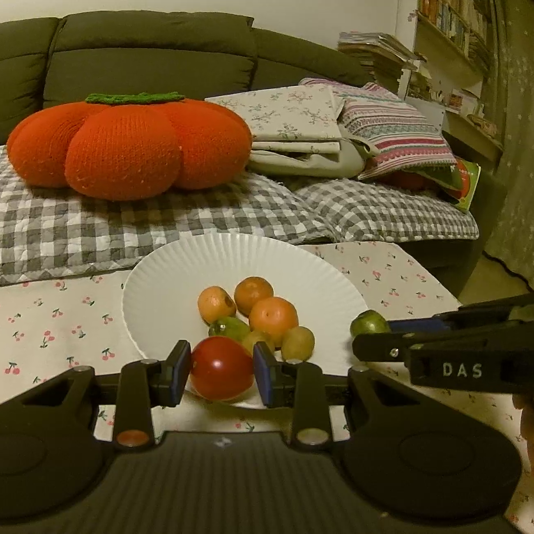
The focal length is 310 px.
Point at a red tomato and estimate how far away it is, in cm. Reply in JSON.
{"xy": [222, 368], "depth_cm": 14.4}
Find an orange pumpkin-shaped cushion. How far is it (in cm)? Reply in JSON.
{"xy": [134, 149], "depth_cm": 28.5}
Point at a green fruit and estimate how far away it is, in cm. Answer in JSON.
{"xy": [298, 344], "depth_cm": 21.9}
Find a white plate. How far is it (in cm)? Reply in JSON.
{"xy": [163, 286], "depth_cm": 27.1}
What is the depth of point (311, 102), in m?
0.562
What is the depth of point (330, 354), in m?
0.228
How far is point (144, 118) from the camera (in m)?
0.306
